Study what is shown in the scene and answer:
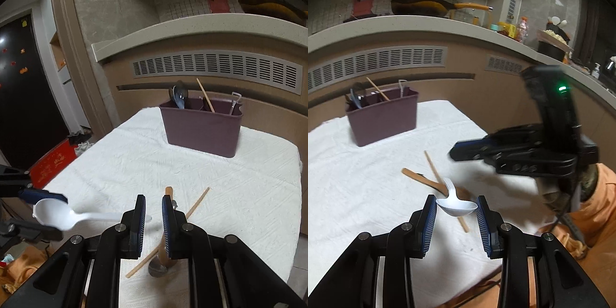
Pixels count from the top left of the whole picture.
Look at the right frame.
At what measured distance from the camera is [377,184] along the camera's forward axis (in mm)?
248

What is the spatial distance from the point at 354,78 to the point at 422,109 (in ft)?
0.877

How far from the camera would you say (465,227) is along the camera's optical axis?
0.223 meters

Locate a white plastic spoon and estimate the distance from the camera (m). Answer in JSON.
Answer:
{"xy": [457, 209], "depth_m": 0.107}

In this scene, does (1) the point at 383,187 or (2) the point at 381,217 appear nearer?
(2) the point at 381,217

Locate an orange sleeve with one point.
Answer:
[609,213]

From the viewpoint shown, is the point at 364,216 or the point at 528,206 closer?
the point at 364,216

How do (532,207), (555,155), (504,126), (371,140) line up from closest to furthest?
(555,155), (532,207), (371,140), (504,126)

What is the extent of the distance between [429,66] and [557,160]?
49.8cm

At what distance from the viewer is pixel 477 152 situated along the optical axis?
0.521 feet

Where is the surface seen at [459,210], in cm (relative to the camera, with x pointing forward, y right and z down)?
(10.8, -0.2, 4.4)

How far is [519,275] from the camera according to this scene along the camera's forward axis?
0.041m

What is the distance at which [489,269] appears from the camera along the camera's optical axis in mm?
171

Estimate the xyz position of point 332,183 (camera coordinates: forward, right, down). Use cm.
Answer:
(21.6, -27.8, 6.0)

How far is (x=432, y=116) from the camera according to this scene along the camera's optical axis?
459 mm

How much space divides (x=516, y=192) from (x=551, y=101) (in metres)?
0.243

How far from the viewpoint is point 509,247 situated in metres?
0.060

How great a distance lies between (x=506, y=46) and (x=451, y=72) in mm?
293

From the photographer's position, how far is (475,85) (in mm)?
607
